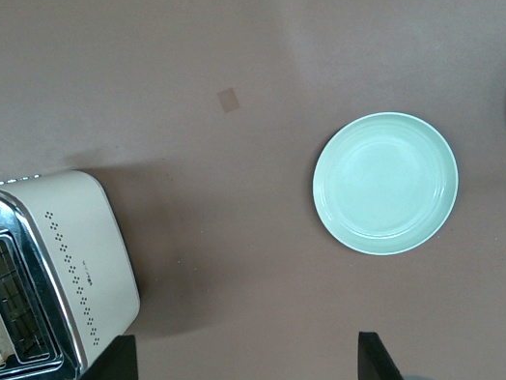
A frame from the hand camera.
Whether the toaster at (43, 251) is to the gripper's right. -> no
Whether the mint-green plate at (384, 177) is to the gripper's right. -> yes
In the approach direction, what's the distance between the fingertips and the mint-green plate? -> 37.1 centimetres
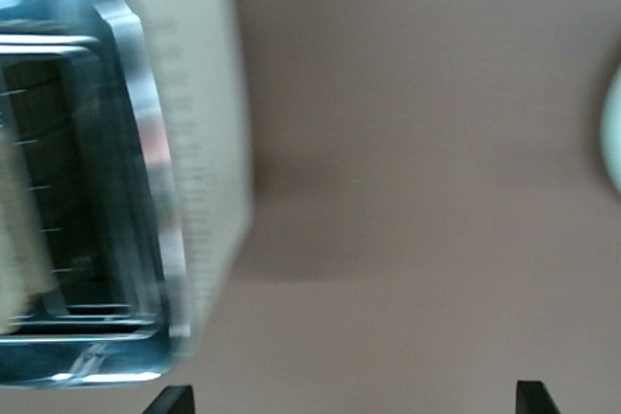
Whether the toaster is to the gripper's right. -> no
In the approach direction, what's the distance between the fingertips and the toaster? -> 10.3 centimetres
